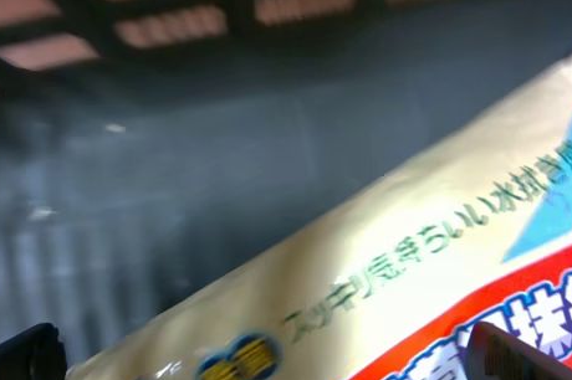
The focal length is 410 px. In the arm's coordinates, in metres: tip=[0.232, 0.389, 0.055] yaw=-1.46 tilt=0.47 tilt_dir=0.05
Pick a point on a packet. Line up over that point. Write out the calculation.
Packet: pixel (504, 234)
Spot straight below the gripper: (261, 345)
Error right in the picture ≈ 0.060 m
Error up in the picture ≈ 0.026 m
Picture right, in the arm's axes = (cos(yaw), sin(yaw)) = (cos(-1.46), sin(-1.46)) = (0.111, -0.994)
Picture up, in the arm's axes = (-sin(yaw), cos(yaw)) = (0.994, 0.111)
Move = error right × picture right + error up × picture up = 0.060 × (0.111, -0.994) + 0.026 × (0.994, 0.111) = (0.033, -0.057) m
Target = tip + move = (0.232, 0.389) + (0.033, -0.057) = (0.265, 0.332) m
Distance to move = √(0.033² + (-0.057)²) = 0.066 m
Lined up before moving (within 0.02 m)? 0.066 ≥ 0.02, so no
